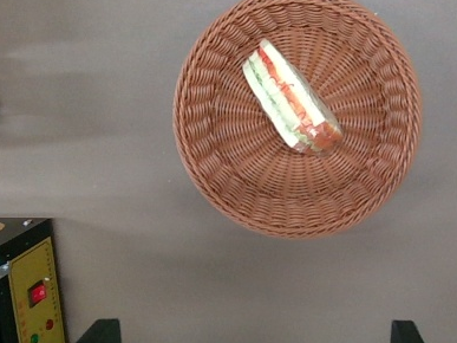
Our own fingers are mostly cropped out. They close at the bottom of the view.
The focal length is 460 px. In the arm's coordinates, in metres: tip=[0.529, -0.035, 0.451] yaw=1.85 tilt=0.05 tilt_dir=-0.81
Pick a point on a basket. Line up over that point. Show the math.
Basket: pixel (219, 173)
Going straight down, the gripper lands at: (296, 157)
Offset right in the image ≈ -0.098 m
Offset up in the image ≈ -0.019 m
Image right, in the arm's axes = (cos(yaw), sin(yaw)) = (cos(1.85), sin(1.85)) = (-0.276, 0.961)
Image up, in the arm's axes = (-sin(yaw), cos(yaw)) = (-0.961, -0.276)
Move = offset right × image right + offset up × image up = -0.098 × (-0.276, 0.961) + (-0.019) × (-0.961, -0.276) = (0.045, -0.089) m
Target = tip + move = (0.529, -0.035) + (0.045, -0.089) = (0.574, -0.124) m
Distance to move = √(0.045² + (-0.089)²) = 0.100 m
Lined up before moving (within 0.02 m)? 0.100 ≥ 0.02, so no
